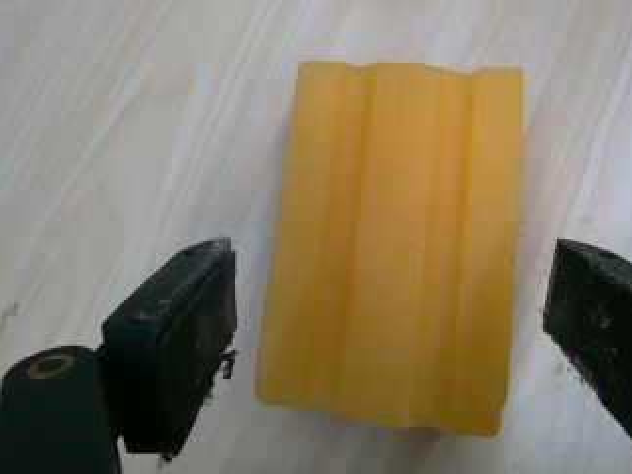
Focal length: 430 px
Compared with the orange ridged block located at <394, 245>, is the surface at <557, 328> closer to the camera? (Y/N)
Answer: Y
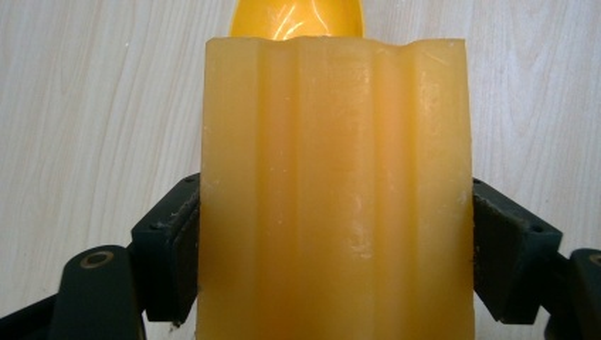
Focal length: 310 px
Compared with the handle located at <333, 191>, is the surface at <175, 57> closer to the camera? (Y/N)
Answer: N
